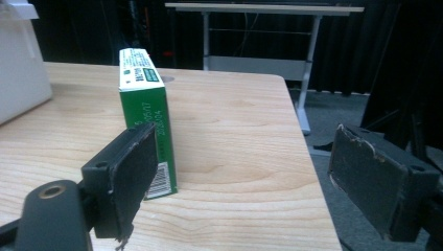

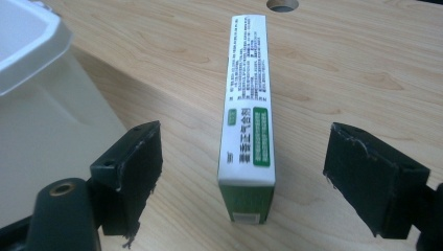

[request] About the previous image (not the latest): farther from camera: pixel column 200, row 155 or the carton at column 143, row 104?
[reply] pixel column 200, row 155
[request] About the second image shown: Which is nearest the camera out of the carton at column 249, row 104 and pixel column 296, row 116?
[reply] the carton at column 249, row 104
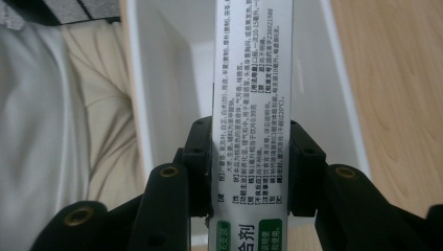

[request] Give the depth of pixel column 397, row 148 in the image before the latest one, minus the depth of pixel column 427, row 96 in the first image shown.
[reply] -65 cm
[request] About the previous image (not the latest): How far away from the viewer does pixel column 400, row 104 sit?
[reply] around 23 cm
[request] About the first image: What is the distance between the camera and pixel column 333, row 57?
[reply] around 193 cm
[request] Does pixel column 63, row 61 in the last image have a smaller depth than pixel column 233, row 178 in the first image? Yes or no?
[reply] no
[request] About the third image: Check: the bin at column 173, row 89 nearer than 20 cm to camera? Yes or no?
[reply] no
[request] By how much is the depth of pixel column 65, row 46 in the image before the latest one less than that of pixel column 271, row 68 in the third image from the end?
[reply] 150 cm
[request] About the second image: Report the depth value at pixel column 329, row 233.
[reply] around 17 cm
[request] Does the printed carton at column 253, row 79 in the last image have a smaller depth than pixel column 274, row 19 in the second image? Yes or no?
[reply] yes
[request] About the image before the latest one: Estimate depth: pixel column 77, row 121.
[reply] around 17 cm
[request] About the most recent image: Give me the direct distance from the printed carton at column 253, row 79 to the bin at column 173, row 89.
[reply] around 24 cm
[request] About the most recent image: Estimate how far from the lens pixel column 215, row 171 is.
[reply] around 8 cm
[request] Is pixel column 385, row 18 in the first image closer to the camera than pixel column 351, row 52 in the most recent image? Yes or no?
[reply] no
